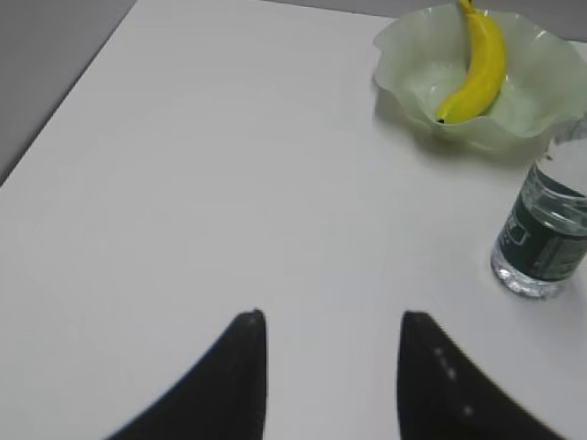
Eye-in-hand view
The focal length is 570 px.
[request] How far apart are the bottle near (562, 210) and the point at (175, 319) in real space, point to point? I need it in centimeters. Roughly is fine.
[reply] Close to 27 cm.
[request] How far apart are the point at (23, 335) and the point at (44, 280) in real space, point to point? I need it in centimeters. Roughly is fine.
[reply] Close to 4 cm.
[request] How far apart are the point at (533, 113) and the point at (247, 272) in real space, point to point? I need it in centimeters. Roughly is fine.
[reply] Close to 34 cm.
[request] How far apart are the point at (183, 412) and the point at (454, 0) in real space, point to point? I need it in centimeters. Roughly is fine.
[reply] Close to 69 cm.
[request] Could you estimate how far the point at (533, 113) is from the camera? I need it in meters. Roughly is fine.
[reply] Estimated at 0.57 m.
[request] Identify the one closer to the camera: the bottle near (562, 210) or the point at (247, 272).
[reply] It looks like the bottle near (562, 210) is nearer.
